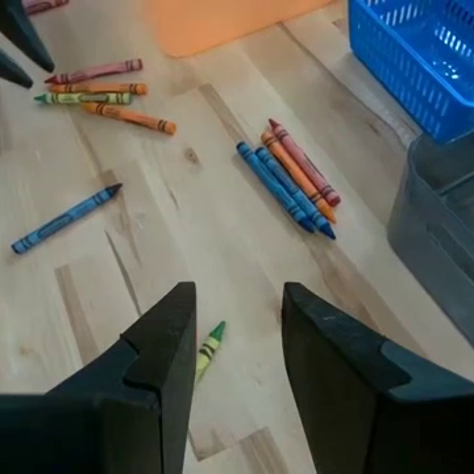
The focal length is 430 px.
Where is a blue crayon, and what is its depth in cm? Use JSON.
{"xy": [102, 196], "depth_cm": 32.3}
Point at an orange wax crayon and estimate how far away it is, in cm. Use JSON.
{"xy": [269, 138], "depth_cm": 33.1}
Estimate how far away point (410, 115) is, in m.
0.33
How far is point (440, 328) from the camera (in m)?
0.26
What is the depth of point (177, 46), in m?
0.40
